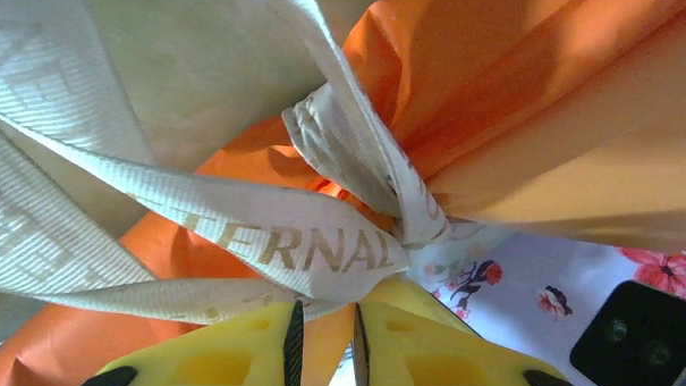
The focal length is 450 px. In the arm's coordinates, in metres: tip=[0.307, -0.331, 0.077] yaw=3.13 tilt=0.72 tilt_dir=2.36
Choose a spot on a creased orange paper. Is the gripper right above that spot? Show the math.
Creased orange paper: at (523, 70)
Going straight down, the gripper lands at: (212, 104)
Gap right in the image ≈ 0.068 m
Gap up in the image ≈ 0.016 m
Image right, in the arm's axes = (cos(yaw), sin(yaw)) = (cos(3.13), sin(3.13)) = (-1.000, 0.012)
Image up, in the arm's axes = (-sin(yaw), cos(yaw)) = (-0.012, -1.000)
Move = gap right * image right + gap up * image up = 0.068 * (-1.000, 0.012) + 0.016 * (-0.012, -1.000) = (-0.068, -0.015) m
Target = tip + move = (0.307, -0.331) + (-0.068, -0.015) = (0.239, -0.346) m
Distance to move = sqrt((-0.068)^2 + (-0.015)^2) = 0.070 m
Lined up (within 0.02 m)? 0.070 >= 0.02, so no
